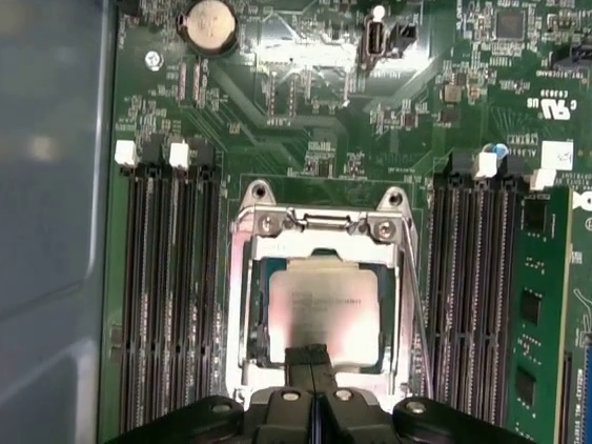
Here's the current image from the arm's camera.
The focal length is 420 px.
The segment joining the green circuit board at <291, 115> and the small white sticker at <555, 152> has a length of 11 centimeters.
